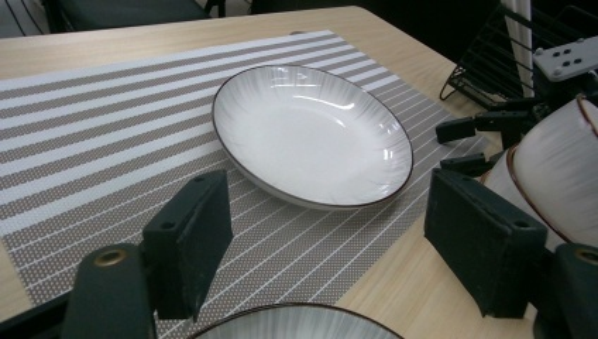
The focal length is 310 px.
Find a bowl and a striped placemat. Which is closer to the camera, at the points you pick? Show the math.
Bowl: pixel (315, 139), depth ~ 29.8 cm
Striped placemat: pixel (109, 141), depth ~ 23.7 cm
Comparison: 23.7 < 29.8
Closer to the camera: striped placemat
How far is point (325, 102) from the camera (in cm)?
33.3
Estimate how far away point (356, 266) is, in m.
0.221
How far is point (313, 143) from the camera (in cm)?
29.3
